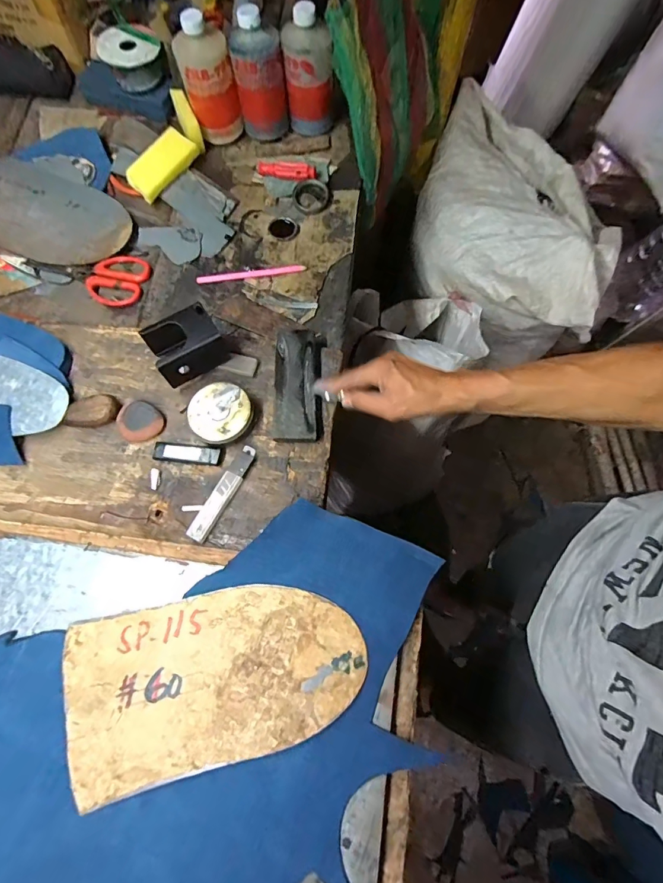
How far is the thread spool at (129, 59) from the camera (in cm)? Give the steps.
Edge pixels: (96, 57), (163, 57)
True size parallel to the image plane ≈ 10.5 cm
Apparent size = 163 - 96 = 67 px
Focal length ≈ 430 px
Depth = focal length × true size / apparent size = 430 × 10.5 / 67 = 67.4 cm
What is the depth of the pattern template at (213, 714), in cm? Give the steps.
Edge pixels: (65, 727), (361, 632)
True size parallel to the image plane ≈ 29.2 cm
Apparent size = √((361 - 65)² + (727 - 632)²) = 311 px
Depth = focal length × true size / apparent size = 430 × 29.2 / 311 = 40.4 cm
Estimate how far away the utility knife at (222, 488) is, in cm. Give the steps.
Edge pixels: (252, 447), (191, 540)
True size parallel to the image plane ≈ 12.7 cm
Apparent size = √((252 - 191)² + (540 - 447)²) = 111 px
Depth = focal length × true size / apparent size = 430 × 12.7 / 111 = 49.2 cm
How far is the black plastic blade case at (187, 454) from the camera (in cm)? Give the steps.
Edge pixels: (153, 450), (222, 457)
True size parallel to the image plane ≈ 8.2 cm
Apparent size = √((222 - 153)² + (457 - 450)²) = 69 px
Depth = focal length × true size / apparent size = 430 × 8.2 / 69 = 51.1 cm
